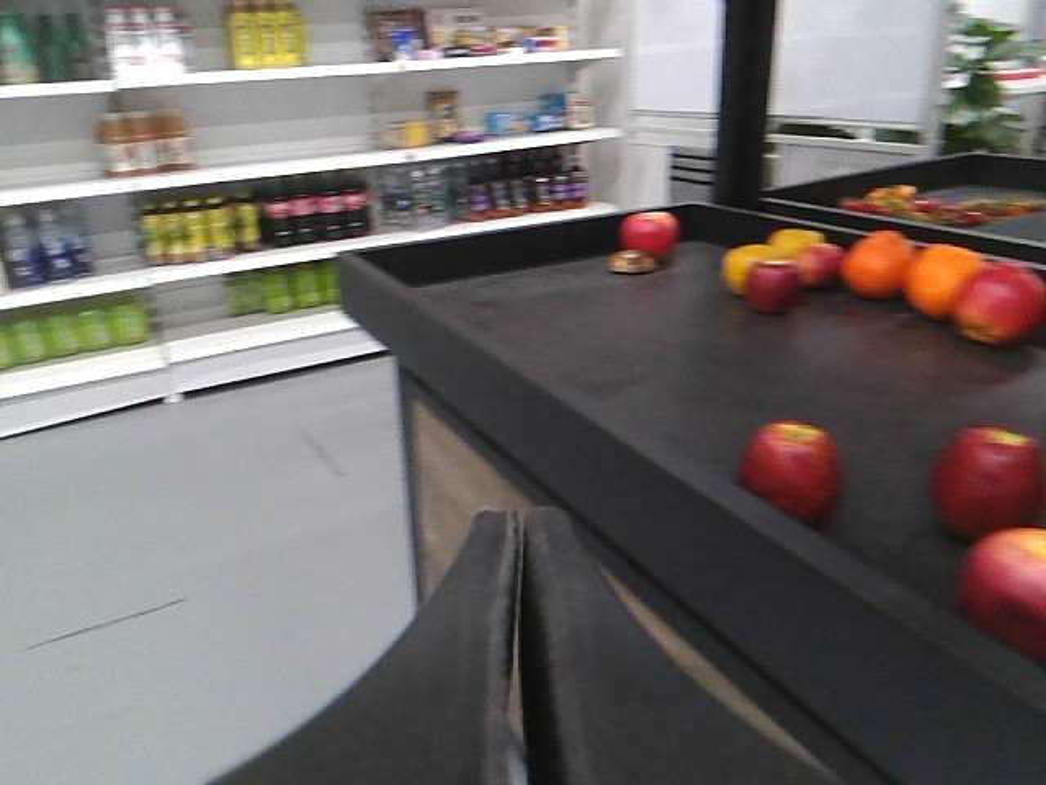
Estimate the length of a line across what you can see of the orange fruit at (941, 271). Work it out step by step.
True size ≈ 9.0 cm
Opposite edges: (917, 308), (958, 247)
Size in pixels = sqrt((958 - 917)^2 + (308 - 247)^2) = 73 px
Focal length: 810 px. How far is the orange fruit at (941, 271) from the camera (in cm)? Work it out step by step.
Distance from the camera = focal length * true size / size in pixels = 810 * 9.0 / 73 = 99.9 cm
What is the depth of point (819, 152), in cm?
216.5
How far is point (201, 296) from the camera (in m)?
3.020
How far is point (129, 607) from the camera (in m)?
1.678
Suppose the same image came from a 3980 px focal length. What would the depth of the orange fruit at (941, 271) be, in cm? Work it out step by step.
Distance from the camera = focal length * true size / size in pixels = 3980 * 9.0 / 73 = 490.7 cm
